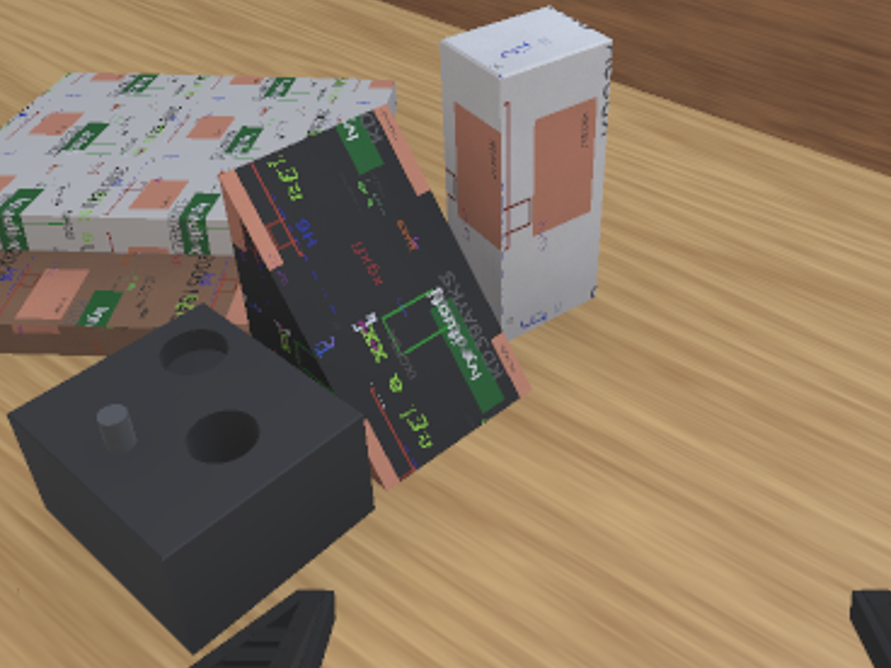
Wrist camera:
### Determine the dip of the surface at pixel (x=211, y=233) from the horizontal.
81°

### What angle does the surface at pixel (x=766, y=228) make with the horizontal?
0°

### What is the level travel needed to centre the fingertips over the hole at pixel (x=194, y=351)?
15.6 cm

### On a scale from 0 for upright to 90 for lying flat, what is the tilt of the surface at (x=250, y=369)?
90°

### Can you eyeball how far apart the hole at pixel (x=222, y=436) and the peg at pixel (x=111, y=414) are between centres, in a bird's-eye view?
2.5 cm

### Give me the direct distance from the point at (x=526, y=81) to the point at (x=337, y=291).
8.2 cm

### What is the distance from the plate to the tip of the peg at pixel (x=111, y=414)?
1.0 cm

